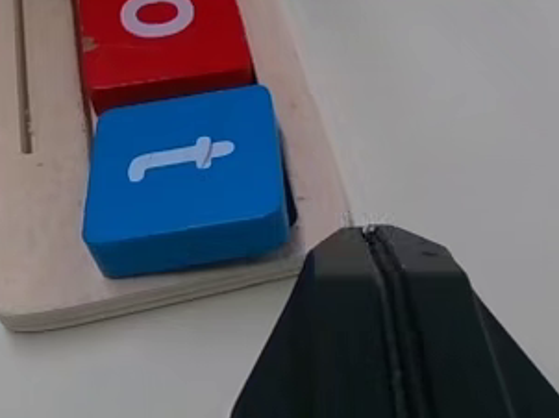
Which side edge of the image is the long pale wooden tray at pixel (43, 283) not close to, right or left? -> right
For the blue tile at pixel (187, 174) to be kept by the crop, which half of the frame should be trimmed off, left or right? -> right
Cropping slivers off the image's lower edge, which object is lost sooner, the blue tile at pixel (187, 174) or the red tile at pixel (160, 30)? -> the blue tile
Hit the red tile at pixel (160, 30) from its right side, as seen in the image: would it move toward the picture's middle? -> no
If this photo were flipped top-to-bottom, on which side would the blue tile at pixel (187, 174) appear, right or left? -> left
